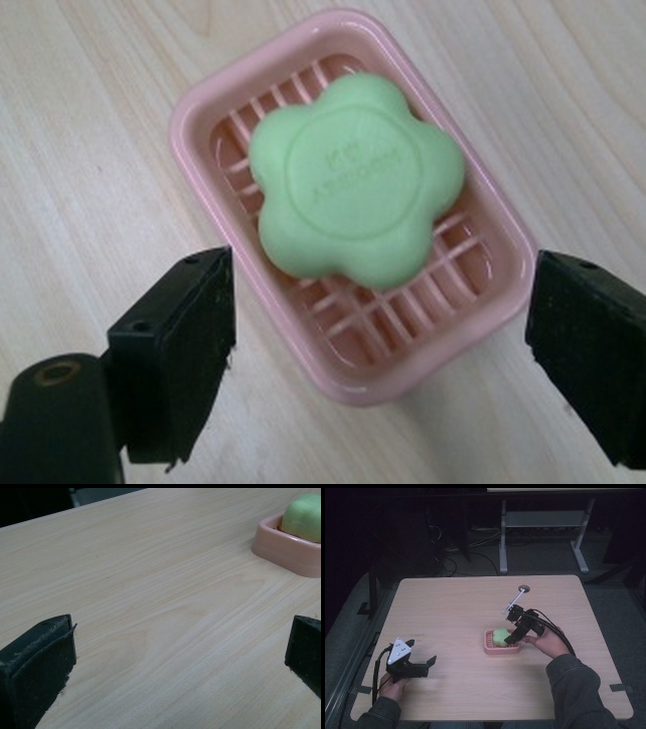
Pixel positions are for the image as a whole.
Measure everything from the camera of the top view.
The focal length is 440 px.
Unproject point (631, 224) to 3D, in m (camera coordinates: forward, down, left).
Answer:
(0.168, -0.007, -0.122)

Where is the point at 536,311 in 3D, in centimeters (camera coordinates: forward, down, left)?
(9.3, 1.5, -4.6)

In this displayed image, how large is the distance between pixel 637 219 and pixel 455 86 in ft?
0.294

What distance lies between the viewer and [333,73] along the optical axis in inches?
6.49

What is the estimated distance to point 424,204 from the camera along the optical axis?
0.123 meters

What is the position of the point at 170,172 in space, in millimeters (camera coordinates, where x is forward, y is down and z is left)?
(181, -28, 62)

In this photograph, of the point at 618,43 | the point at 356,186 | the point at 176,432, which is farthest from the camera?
the point at 618,43

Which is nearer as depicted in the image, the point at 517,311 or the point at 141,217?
the point at 517,311

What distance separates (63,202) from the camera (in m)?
0.182

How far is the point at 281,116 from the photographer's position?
12.9 centimetres

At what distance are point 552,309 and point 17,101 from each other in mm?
215

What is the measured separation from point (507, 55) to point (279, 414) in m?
0.171

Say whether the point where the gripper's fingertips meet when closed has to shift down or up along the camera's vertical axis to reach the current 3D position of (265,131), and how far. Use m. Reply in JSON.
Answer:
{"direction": "up", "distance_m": 0.039}

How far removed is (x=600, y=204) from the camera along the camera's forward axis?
17.0 cm

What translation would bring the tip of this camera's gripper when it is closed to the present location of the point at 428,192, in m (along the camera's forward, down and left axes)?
(0.011, -0.020, -0.017)

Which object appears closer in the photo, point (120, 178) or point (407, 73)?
point (407, 73)

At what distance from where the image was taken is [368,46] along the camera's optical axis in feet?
0.496

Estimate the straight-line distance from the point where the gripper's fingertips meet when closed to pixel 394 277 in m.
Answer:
0.014

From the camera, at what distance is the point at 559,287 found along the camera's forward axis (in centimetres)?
8.5

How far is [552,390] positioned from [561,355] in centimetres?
9.6

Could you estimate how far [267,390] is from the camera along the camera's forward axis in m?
0.170

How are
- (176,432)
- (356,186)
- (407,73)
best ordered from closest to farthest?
(176,432)
(356,186)
(407,73)

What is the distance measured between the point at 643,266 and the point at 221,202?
16.2 centimetres

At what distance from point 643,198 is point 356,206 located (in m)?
0.127

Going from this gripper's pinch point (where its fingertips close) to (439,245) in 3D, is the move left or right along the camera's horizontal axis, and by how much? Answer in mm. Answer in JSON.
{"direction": "right", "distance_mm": 29}

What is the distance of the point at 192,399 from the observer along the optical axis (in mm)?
76

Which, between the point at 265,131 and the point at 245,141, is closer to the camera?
the point at 265,131
